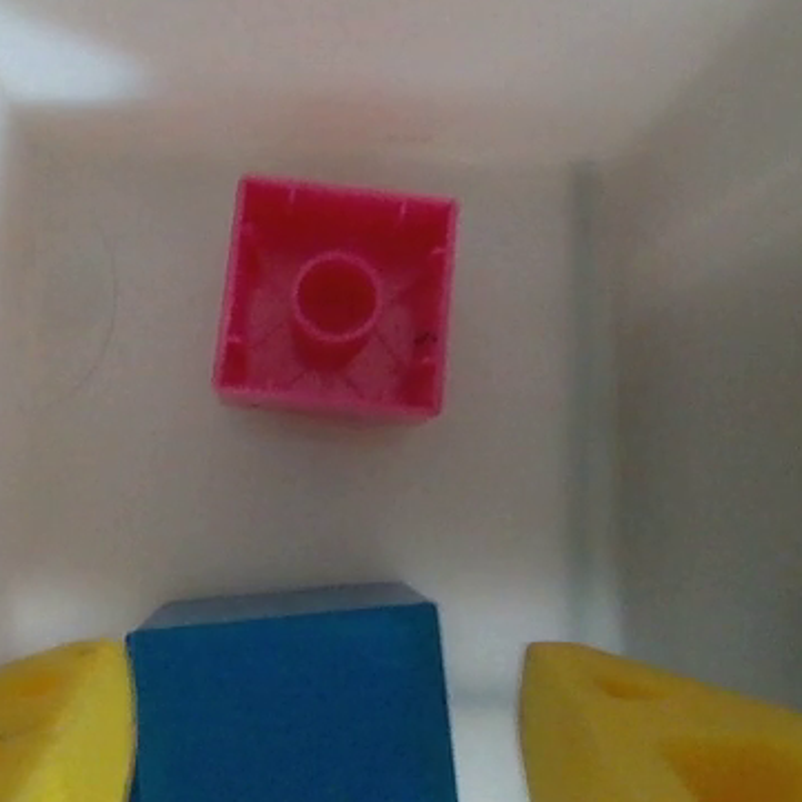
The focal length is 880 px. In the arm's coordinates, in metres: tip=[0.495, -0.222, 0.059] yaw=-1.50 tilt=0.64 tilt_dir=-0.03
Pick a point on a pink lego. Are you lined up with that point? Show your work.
Pink lego: pixel (341, 269)
Going straight down, the gripper lands at: (312, 659)
Error right in the image ≈ 0.005 m
Error up in the image ≈ 0.052 m
Image right, in the arm's axes = (cos(yaw), sin(yaw)) = (cos(-1.50), sin(-1.50)) = (0.071, -0.997)
Image up, in the arm's axes = (-sin(yaw), cos(yaw)) = (0.997, 0.071)
Move = error right · image right + error up · image up = 0.005 · (0.071, -0.997) + 0.052 · (0.997, 0.071) = (0.052, -0.001) m
New position = tip + move = (0.495, -0.222) + (0.052, -0.001) = (0.547, -0.223) m
Distance to move = √(0.052² + (-0.001)²) = 0.052 m
Lined up (within 0.02 m)? 0.052 ≥ 0.02, so no
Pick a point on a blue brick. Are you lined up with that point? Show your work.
Blue brick: pixel (296, 734)
Going straight down, the gripper lands at: (312, 659)
Error right in the image ≈ -0.002 m
Error up in the image ≈ -0.009 m
Image right, in the arm's axes = (cos(yaw), sin(yaw)) = (cos(-1.50), sin(-1.50)) = (0.071, -0.997)
Image up, in the arm's axes = (-sin(yaw), cos(yaw)) = (0.997, 0.071)
Move = error right · image right + error up · image up = -0.002 · (0.071, -0.997) + (-0.009) · (0.997, 0.071) = (-0.009, 0.001) m
New position = tip + move = (0.495, -0.222) + (-0.009, 0.001) = (0.486, -0.221) m
Distance to move = √((-0.009)² + 0.001²) = 0.009 m
Lined up (within 0.02 m)? 0.009 < 0.02, so yes
